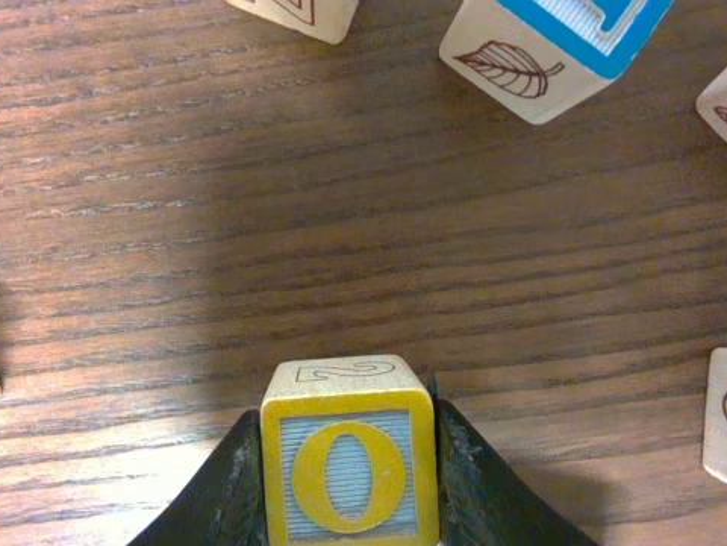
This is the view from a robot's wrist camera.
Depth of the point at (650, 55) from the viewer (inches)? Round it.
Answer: 5 in.
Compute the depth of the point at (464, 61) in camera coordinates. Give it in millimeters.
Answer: 107 mm.
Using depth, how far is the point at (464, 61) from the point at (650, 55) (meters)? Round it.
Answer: 0.05 m.
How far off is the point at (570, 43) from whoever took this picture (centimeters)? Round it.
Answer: 9 cm.
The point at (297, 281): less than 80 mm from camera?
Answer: No.
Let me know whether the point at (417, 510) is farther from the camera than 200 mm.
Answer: No.
